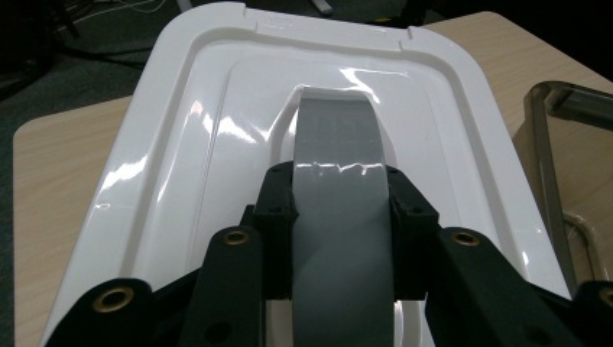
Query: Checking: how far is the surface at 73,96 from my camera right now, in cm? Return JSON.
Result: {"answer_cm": 128}
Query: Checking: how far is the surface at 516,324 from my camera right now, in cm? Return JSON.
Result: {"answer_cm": 5}
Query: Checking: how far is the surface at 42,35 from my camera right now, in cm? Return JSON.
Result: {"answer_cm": 131}
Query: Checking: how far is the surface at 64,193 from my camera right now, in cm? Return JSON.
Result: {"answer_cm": 30}
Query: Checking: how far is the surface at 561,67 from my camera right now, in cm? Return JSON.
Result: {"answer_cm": 53}
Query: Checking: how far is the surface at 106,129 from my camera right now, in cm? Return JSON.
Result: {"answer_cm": 36}
